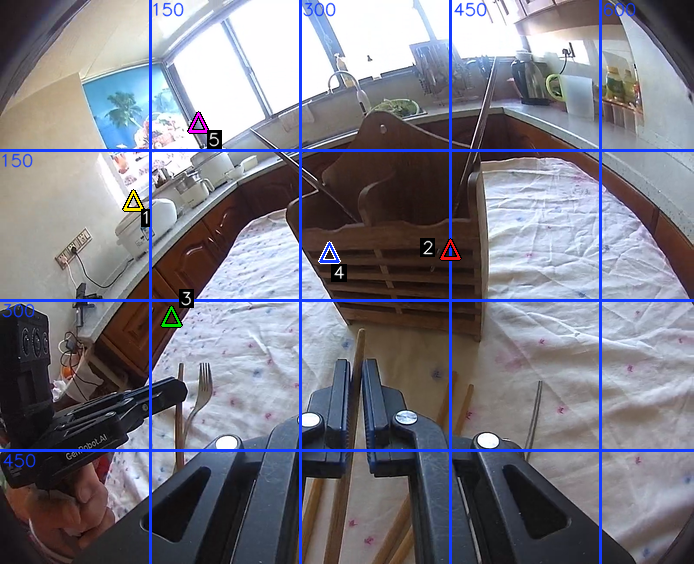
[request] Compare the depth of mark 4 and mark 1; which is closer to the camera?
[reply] mark 4
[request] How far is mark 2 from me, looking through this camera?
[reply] 164 mm
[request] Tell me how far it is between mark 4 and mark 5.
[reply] 2478 mm
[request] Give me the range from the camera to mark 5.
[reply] 1669 mm
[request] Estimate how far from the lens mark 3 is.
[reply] 932 mm
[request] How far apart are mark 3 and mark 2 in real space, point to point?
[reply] 1131 mm
